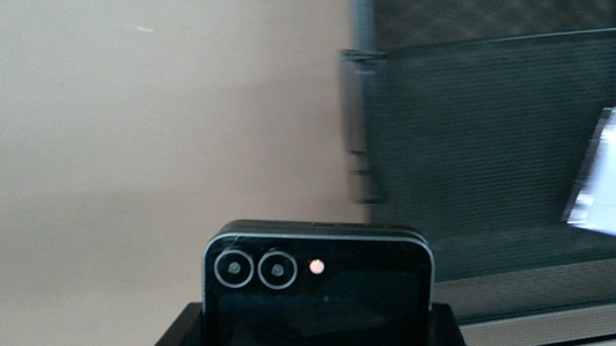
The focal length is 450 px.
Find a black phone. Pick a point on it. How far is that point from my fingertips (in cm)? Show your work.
Where the fingertips would meet: at (321, 322), depth ≈ 16.4 cm
Black phone: at (316, 307), depth ≈ 13.9 cm
Ahead = object depth - fingertip depth = 13.9 - 16.4 = -2.5 cm
Right of the fingertips ≈ 0.0 cm
Down from the fingertips ≈ -1.4 cm
Total distance = √(ahead² + right² + down²) = √((-2.5)² + 0.0² + (-1.4)²) = 2.9 cm
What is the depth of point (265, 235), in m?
0.136
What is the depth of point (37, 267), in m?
0.406
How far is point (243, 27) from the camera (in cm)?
36.9
